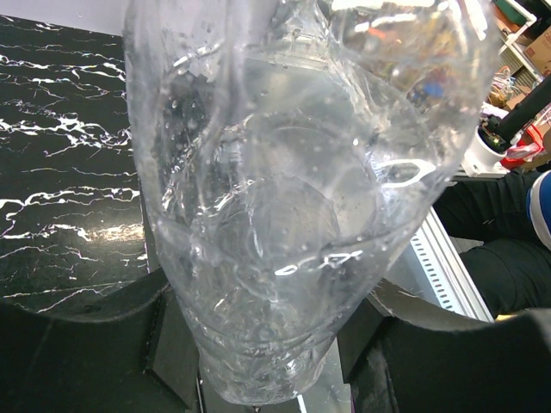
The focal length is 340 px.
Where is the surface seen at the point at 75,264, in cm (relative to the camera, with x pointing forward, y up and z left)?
(42.5, -7.0, 25.7)

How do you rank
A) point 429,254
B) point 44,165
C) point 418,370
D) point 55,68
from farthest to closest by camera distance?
point 429,254 → point 55,68 → point 44,165 → point 418,370

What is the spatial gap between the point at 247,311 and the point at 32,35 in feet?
2.413

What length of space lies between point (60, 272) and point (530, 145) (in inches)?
116.75

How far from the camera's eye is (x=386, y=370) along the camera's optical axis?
0.076 meters

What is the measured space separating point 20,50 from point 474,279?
99.2 cm

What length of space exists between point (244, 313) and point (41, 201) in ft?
1.562

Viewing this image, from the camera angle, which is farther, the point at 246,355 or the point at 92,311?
the point at 246,355

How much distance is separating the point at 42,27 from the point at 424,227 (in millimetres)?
845

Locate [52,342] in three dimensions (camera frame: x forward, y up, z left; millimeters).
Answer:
(44, -18, 30)

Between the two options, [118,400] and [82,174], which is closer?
[118,400]

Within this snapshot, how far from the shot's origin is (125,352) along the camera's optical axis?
0.214 ft

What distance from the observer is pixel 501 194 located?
92.7 cm

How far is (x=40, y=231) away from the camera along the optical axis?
1.409 feet

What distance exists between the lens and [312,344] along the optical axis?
0.099 m

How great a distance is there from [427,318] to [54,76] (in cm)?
68.5

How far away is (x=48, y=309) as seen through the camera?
15.33 inches

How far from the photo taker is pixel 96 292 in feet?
1.372

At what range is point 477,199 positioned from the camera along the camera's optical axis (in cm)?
92.0

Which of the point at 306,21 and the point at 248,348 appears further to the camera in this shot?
the point at 248,348

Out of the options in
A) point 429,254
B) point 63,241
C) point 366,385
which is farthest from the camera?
point 429,254

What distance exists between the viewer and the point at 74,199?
1.534 feet

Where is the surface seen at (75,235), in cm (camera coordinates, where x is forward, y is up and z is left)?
(44.4, -3.4, 26.9)
